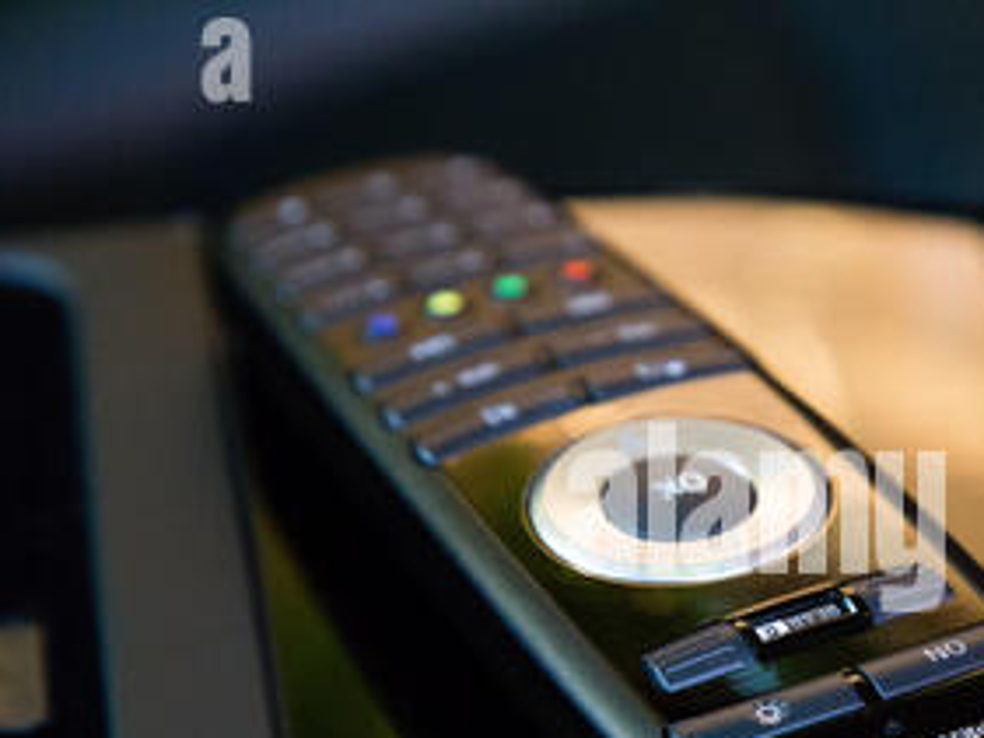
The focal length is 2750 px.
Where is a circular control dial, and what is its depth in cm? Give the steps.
Pixel: (677, 501)
Opposite edges: (530, 508), (828, 494)
Size in the image = sqrt((828 - 530)**2 + (508 - 494)**2) = 298 px
Physical size ~ 3.1 cm
Depth = focal length * physical size / size in the image = 2750 * 3.1 / 298 = 28.6 cm
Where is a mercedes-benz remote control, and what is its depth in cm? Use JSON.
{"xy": [656, 529], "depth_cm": 27.8}
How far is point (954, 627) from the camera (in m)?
0.267
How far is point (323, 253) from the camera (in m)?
0.339
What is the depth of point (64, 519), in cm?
32.2
